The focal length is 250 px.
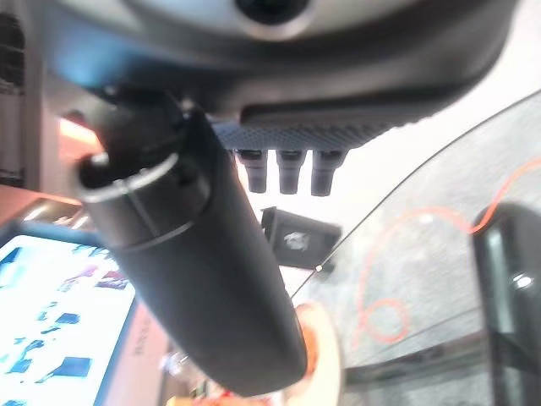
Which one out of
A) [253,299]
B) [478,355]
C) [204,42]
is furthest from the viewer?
[478,355]

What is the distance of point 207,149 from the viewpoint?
5.6cm

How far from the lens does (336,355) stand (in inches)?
13.83

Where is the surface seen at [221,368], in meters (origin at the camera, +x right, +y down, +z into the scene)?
(-0.016, 0.051, 0.084)

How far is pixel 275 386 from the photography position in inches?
3.81

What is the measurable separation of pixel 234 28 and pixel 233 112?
0.018 metres

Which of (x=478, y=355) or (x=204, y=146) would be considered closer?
(x=204, y=146)

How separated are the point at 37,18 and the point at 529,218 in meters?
0.294

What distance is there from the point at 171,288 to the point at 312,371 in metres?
0.393

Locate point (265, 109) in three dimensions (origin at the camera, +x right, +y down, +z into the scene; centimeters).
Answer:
(-0.1, -2.2, 5.5)

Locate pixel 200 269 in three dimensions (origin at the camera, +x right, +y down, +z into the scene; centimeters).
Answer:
(-1.7, 1.4, 6.3)

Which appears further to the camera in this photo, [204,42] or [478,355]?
[478,355]

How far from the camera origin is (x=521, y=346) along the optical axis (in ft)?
0.600

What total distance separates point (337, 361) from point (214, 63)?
15.38 inches

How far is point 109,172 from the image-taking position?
0.171ft

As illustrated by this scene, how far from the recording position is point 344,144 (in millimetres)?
78

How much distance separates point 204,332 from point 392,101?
2.99 inches

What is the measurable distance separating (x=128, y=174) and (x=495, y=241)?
0.901ft

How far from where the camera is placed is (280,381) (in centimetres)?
9.6

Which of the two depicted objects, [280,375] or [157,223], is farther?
[280,375]

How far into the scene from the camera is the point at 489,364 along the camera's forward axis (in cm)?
19.8

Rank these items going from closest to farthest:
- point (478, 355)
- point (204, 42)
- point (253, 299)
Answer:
point (204, 42), point (253, 299), point (478, 355)

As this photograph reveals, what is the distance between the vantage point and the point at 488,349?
20.0cm
